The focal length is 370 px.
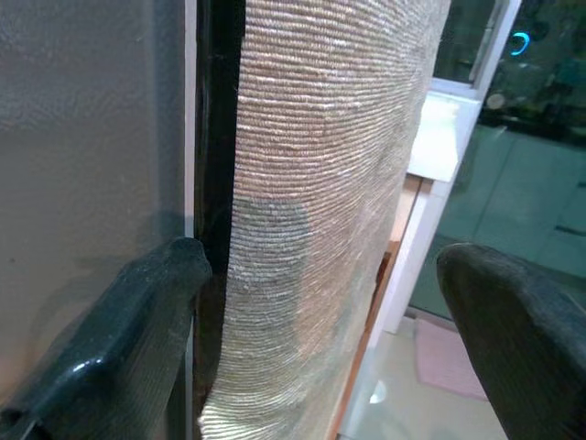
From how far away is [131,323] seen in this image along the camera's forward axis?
0.063 meters

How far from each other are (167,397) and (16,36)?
8.7 centimetres

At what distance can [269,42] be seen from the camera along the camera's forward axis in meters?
0.079

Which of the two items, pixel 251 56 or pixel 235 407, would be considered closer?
pixel 251 56

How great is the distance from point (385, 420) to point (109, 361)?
39.89 inches

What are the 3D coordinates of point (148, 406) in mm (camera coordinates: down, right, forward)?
(35, -28, 69)

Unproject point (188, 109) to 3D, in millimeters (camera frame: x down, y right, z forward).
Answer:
(-27, -27, 91)

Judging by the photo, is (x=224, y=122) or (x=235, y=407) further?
(x=235, y=407)

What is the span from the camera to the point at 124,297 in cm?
6.7

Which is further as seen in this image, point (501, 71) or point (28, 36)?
point (501, 71)

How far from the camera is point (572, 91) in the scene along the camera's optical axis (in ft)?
3.149

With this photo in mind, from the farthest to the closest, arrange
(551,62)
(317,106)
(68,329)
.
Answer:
(551,62), (317,106), (68,329)

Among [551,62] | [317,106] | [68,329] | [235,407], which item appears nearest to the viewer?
[68,329]

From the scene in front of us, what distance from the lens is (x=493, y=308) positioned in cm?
7.7

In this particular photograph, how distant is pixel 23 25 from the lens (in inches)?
3.24

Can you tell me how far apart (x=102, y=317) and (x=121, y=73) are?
59 millimetres

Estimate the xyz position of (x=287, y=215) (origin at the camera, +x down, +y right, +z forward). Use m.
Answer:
(-0.001, -0.002, 0.100)

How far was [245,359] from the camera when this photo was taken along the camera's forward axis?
122mm

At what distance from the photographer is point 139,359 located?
63 millimetres

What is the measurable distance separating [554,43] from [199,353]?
1.178 m

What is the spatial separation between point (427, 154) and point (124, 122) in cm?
56.2

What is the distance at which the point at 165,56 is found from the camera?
0.281 feet
